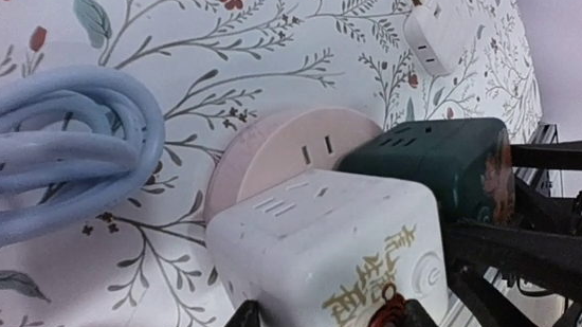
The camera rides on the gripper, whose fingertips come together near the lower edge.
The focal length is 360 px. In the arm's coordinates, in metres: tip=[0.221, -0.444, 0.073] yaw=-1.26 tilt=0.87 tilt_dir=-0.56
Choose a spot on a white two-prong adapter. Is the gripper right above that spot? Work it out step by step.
White two-prong adapter: pixel (439, 34)
Where the gripper would land: (330, 319)
Error right in the image ≈ 0.161 m
Error up in the image ≈ 0.137 m
Image right, in the arm's axes = (cos(yaw), sin(yaw)) = (cos(-1.26), sin(-1.26)) = (0.306, -0.952)
Image up, in the arm's axes = (-sin(yaw), cos(yaw)) = (0.952, 0.306)
Move = error right × image right + error up × image up = 0.161 × (0.306, -0.952) + 0.137 × (0.952, 0.306) = (0.180, -0.111) m
New position = tip + move = (0.221, -0.444) + (0.180, -0.111) = (0.401, -0.555) m
Distance to move = √(0.180² + (-0.111)²) = 0.211 m
Lined up (within 0.02 m)? 0.211 ≥ 0.02, so no
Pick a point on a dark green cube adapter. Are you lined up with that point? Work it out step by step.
Dark green cube adapter: pixel (460, 158)
Where the gripper would land: (330, 319)
Error right in the image ≈ 0.046 m
Error up in the image ≈ 0.046 m
Image right, in the arm's axes = (cos(yaw), sin(yaw)) = (cos(-1.26), sin(-1.26)) = (0.306, -0.952)
Image up, in the arm's axes = (-sin(yaw), cos(yaw)) = (0.952, 0.306)
Move = error right × image right + error up × image up = 0.046 × (0.306, -0.952) + 0.046 × (0.952, 0.306) = (0.058, -0.030) m
New position = tip + move = (0.221, -0.444) + (0.058, -0.030) = (0.279, -0.474) m
Distance to move = √(0.058² + (-0.030)²) = 0.065 m
Lined up (within 0.02 m)? 0.065 ≥ 0.02, so no
